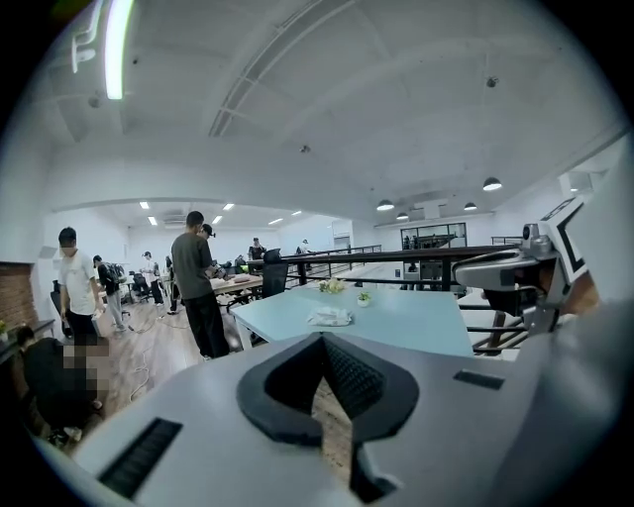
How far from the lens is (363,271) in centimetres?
568.3

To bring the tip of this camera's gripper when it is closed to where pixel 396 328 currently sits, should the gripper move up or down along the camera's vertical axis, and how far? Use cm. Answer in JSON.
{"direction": "down", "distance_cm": 22.4}

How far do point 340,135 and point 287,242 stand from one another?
429.1 cm

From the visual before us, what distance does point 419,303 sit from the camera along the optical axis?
2.260 feet

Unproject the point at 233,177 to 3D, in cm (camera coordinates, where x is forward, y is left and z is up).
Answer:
(235.2, 159.1, 147.2)

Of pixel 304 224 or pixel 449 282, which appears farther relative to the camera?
pixel 304 224

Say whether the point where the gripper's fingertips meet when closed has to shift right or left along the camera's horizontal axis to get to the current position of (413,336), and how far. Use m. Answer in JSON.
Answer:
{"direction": "right", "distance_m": 0.323}

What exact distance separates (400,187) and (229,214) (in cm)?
659.2

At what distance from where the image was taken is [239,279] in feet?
6.630

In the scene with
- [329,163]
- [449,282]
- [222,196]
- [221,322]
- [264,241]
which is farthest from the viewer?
[264,241]

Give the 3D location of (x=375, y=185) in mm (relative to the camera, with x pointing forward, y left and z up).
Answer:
(4930, -2040, 2597)

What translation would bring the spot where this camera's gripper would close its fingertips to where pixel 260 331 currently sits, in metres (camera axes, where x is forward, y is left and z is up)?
(0.497, 0.275, -0.280)

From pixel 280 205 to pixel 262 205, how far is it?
47.1 centimetres

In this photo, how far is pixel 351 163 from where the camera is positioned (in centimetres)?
375.7

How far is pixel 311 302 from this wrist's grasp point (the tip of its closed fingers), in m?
0.846

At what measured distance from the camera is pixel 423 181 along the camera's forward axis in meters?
4.400

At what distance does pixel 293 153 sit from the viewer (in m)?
3.247

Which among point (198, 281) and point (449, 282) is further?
point (198, 281)

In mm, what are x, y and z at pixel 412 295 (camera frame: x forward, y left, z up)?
(814, -567, -234)

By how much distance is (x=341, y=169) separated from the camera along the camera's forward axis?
160.49 inches

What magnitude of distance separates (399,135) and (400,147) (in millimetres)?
437

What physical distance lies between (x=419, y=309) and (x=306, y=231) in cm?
571.5

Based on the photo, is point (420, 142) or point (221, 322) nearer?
point (221, 322)

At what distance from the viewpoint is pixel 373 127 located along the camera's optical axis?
2.406 meters

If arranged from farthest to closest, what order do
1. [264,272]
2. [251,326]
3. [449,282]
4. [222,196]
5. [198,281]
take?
[222,196], [264,272], [198,281], [449,282], [251,326]

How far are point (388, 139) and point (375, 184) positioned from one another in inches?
86.91

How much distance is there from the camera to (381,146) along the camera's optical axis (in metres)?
2.964
